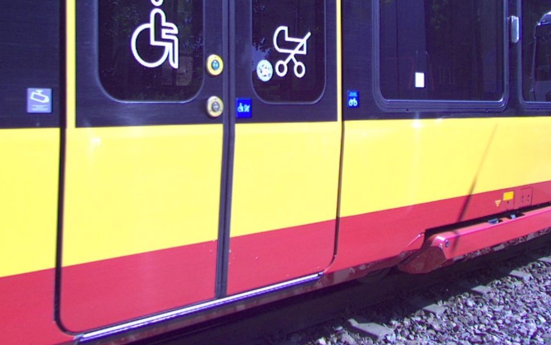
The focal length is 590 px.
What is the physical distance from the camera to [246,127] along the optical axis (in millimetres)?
2743

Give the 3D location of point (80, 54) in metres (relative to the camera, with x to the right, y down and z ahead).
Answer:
(-0.74, -0.42, 2.17)

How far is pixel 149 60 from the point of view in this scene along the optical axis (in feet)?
7.84

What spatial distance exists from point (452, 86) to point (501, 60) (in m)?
1.92

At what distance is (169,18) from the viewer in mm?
2424

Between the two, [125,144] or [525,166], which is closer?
[125,144]

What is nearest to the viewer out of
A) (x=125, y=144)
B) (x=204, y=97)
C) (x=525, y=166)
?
(x=125, y=144)

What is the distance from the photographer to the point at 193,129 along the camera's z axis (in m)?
2.55

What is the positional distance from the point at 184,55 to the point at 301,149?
81cm

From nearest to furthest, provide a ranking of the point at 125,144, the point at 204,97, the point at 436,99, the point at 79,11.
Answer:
1. the point at 79,11
2. the point at 125,144
3. the point at 204,97
4. the point at 436,99

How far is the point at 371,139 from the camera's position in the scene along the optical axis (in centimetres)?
333

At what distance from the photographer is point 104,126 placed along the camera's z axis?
2.28 meters

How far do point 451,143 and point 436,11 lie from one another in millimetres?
820

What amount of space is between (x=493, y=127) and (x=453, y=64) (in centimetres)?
68

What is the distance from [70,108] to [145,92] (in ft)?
1.01

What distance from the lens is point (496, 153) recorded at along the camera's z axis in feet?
13.9

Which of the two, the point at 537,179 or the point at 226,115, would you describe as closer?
the point at 226,115

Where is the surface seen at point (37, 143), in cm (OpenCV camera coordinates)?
(-85, -10, 210)

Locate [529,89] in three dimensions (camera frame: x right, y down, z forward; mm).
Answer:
(2232, -703, 5239)

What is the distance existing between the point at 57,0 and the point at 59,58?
203mm

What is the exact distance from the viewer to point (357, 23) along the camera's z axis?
6.55 m

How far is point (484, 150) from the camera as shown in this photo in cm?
416
